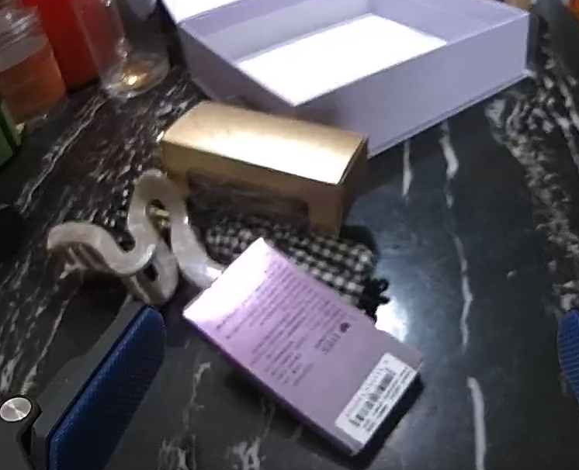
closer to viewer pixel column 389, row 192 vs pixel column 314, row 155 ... pixel column 314, row 155
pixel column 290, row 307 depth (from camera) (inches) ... 8
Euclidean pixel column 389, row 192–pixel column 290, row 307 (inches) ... 5
